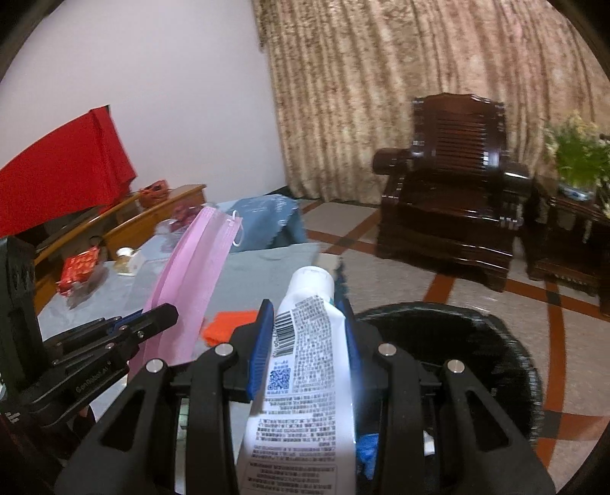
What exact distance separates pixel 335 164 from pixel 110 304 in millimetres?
2136

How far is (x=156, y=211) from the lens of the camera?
1286 millimetres

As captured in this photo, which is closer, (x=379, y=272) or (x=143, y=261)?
(x=143, y=261)

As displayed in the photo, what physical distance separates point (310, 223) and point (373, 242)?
0.645m

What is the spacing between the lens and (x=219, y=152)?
193.9 cm

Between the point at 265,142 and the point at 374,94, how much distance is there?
4.096 feet

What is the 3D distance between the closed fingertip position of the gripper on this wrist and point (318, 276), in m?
0.022

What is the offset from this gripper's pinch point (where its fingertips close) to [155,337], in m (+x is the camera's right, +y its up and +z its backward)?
(-0.116, -0.031, -0.013)

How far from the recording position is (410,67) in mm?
1230

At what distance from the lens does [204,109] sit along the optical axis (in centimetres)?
169.4

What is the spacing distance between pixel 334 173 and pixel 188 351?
7.439 feet

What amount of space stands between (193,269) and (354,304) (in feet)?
3.231

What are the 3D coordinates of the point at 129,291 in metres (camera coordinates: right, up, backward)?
(-0.528, -0.127, -0.544)

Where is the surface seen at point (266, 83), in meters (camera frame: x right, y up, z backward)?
(-0.435, 1.839, -2.078)

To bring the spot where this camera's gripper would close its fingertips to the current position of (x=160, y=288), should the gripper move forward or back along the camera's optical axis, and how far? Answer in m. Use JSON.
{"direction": "forward", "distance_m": 0.025}

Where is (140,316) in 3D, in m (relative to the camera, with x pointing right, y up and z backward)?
(-0.116, -0.047, -0.129)

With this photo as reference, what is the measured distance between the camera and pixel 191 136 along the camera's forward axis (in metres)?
1.685

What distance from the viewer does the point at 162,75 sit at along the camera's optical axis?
1267mm

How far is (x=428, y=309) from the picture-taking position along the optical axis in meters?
0.302

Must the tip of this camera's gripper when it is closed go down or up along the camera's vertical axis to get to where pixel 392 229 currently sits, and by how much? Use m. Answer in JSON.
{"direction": "up", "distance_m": 0.147}

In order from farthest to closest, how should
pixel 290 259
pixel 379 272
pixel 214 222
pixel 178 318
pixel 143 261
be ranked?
1. pixel 379 272
2. pixel 143 261
3. pixel 290 259
4. pixel 214 222
5. pixel 178 318

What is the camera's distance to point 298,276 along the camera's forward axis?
0.131 m

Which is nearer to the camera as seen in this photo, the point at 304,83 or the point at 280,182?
the point at 304,83

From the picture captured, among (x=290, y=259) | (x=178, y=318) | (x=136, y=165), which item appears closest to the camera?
(x=178, y=318)

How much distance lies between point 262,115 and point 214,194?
101.7 centimetres

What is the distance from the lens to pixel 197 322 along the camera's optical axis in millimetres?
165
